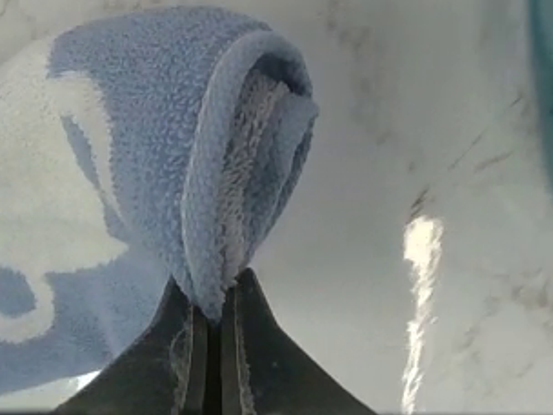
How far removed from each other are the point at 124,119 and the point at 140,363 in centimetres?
6.0

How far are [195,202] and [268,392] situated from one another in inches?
1.90

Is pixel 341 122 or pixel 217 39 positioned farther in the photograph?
pixel 341 122

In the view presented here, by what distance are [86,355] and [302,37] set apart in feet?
0.466

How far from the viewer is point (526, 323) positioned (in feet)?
0.858

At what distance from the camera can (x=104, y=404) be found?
8.0 centimetres

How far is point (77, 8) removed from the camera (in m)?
0.262

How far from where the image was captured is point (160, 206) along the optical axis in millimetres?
129

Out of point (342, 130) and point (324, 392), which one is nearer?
point (324, 392)

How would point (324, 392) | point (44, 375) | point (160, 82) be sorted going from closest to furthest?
point (324, 392) < point (160, 82) < point (44, 375)

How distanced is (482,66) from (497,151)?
0.030 metres

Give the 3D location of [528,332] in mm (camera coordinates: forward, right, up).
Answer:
(262, 90, -44)

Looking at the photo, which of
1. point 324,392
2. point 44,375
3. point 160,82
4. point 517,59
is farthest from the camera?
point 44,375

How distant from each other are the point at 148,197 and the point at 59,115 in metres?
0.043

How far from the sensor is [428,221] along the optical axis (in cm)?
26.0

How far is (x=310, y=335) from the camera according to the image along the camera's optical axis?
272 mm

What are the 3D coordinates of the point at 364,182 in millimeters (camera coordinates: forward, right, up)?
(260, 31, 9)

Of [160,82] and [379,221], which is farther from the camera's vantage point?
[379,221]

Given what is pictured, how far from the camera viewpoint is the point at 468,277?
0.261 metres

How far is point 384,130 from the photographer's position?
0.256 m

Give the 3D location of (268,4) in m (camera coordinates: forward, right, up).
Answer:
(0.253, -0.003, 0.073)

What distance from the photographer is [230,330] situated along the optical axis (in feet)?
0.356

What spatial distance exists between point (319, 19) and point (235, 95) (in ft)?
0.426
